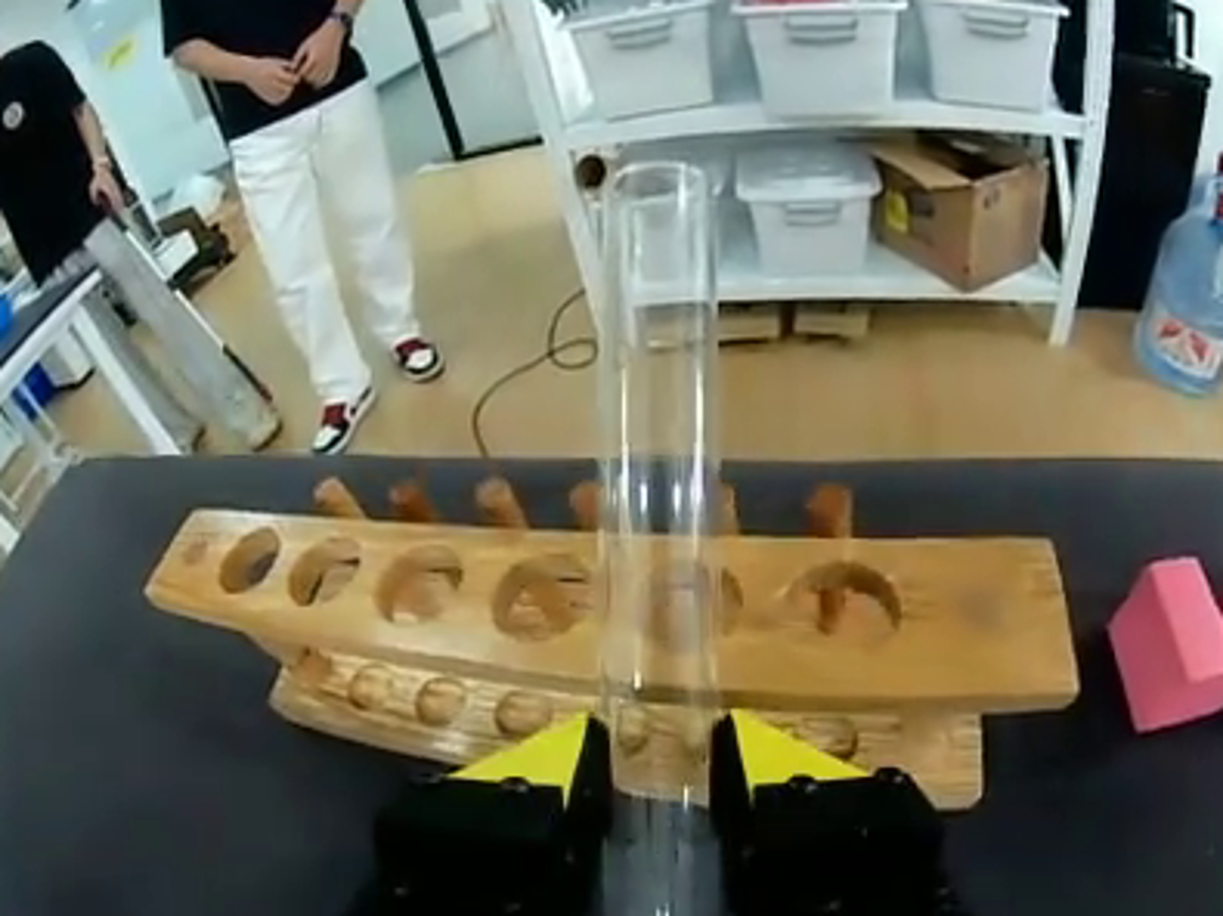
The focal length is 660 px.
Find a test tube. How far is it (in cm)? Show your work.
Position in the image: (661, 583)
Edges: (602, 654), (713, 654)
Size in pixels = 713 − 602 = 111 px
Physical size ≈ 1.8 cm
Distance from the camera = focal length × physical size ÷ size in pixels = 660 × 1.8 ÷ 111 = 10.7 cm
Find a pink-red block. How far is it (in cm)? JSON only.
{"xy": [1175, 651], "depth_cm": 14.1}
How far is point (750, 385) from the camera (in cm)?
144.9
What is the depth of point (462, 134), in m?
3.018
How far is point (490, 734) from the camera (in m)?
0.184
